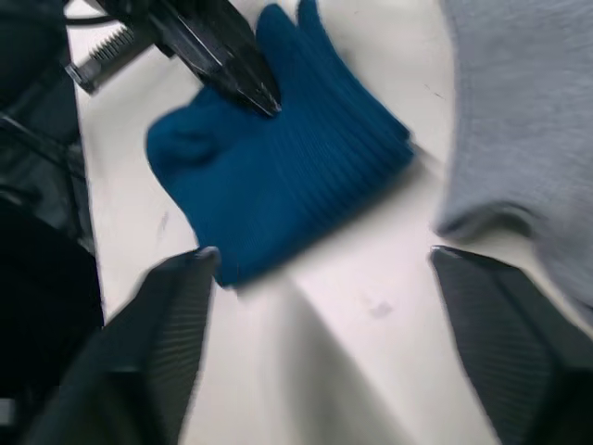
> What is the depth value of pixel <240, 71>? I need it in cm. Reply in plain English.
The depth of pixel <240, 71> is 15.5 cm.
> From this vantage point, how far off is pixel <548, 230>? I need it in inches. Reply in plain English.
From where the picture was taken, pixel <548, 230> is about 3.4 in away.
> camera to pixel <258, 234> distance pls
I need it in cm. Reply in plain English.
The camera sees pixel <258, 234> at a depth of 13.8 cm.
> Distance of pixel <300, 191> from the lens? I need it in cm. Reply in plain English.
Pixel <300, 191> has a depth from the camera of 13.4 cm.
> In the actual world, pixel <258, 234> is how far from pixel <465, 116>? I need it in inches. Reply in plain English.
A straight line from pixel <258, 234> to pixel <465, 116> would be 3.3 in long.
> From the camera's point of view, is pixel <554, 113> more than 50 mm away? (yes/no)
yes
